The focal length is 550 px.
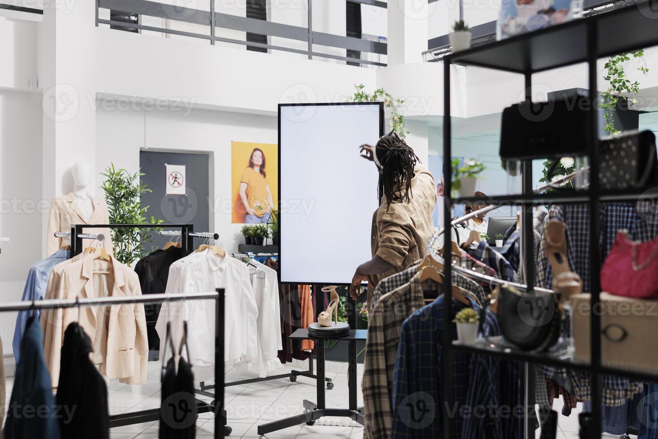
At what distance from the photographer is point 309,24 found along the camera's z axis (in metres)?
7.78

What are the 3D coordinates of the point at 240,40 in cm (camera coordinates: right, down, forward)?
(-132, -266, 820)

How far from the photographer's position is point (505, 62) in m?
1.72

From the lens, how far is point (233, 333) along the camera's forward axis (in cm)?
382

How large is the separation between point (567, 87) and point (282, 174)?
4.93 m

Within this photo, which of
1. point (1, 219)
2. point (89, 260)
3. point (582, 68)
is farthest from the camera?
point (582, 68)

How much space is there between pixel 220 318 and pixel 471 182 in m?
0.85

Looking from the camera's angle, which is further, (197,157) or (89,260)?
(197,157)

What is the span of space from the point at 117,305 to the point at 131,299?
6.13 ft

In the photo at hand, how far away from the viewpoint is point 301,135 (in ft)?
11.3

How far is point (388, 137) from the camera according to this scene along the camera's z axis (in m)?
2.79

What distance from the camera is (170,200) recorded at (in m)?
7.10

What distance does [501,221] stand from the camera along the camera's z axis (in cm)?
559

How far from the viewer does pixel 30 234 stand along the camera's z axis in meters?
5.89

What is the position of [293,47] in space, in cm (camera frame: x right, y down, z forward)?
(-54, -265, 855)

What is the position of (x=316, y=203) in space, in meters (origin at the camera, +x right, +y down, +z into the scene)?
(-0.08, -0.10, 3.43)

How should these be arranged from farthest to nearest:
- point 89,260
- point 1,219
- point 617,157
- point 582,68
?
1. point 582,68
2. point 1,219
3. point 89,260
4. point 617,157

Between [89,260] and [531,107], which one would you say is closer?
[531,107]

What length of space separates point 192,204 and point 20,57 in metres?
2.52

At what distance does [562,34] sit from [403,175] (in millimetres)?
1352

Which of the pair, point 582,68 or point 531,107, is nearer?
point 531,107

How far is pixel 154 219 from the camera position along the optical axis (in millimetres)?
6461

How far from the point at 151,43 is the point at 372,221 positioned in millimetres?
4470
